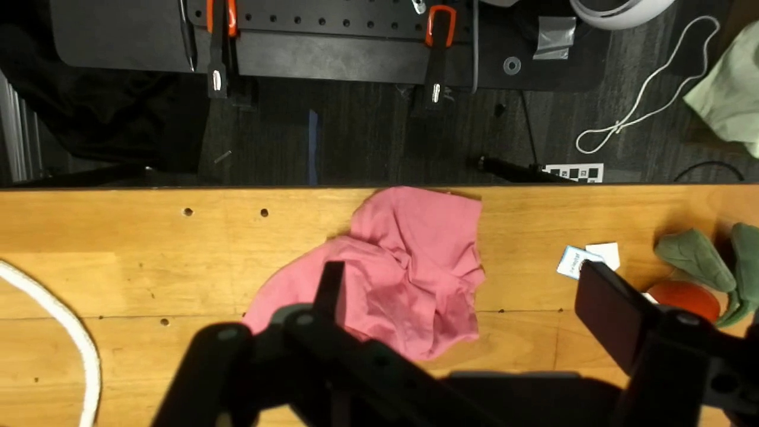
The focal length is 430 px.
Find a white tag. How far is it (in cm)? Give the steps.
Location: (573, 255)
Opposite edges: (575, 279), (585, 250)
Span in pixels = √((585 - 575)² + (279 - 250)²) = 31 px
Physical span ≈ 3.4 cm
Depth = focal length · physical span / span in pixels = 430 · 3.4 / 31 = 47.2 cm
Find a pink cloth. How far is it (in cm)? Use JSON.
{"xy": [407, 251], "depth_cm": 45.8}
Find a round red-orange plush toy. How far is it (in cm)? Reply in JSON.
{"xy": [678, 294], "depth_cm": 44.3}
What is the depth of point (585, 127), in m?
1.369
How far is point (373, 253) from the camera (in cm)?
44.5
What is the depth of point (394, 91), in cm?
133.5
